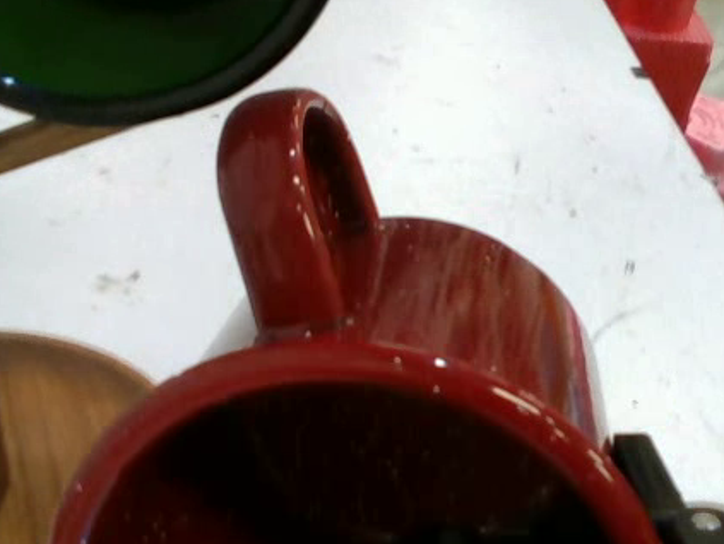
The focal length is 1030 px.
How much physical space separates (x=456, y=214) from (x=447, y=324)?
1.246 feet

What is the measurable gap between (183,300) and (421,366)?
332 millimetres

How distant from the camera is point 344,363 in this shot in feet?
0.412

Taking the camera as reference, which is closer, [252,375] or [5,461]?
[252,375]

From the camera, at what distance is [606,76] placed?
0.664m

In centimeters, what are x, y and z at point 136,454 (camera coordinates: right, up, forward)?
(-2.9, -2.4, 13.5)

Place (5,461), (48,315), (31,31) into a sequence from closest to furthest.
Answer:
(31,31)
(5,461)
(48,315)

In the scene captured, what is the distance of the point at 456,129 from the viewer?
1.933 ft

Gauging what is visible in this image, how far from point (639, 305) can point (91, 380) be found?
245 millimetres

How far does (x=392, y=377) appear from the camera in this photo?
0.125 metres

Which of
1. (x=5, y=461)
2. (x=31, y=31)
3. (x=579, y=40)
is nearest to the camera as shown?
(x=31, y=31)

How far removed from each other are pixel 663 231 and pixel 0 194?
323 mm

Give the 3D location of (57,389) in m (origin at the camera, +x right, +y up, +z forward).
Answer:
(-0.110, -0.043, 0.382)

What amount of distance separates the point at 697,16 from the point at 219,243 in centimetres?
68.0

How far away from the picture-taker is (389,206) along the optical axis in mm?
517

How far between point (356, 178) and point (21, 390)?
0.789ft

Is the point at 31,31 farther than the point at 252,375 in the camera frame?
Yes

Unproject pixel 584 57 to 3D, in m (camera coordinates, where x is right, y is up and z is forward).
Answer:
(0.147, 0.142, 0.684)

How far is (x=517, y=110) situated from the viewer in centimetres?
61.6

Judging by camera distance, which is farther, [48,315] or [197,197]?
[197,197]

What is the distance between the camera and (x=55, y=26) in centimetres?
21.3

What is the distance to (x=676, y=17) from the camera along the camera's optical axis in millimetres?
956

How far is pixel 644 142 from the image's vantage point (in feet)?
1.969
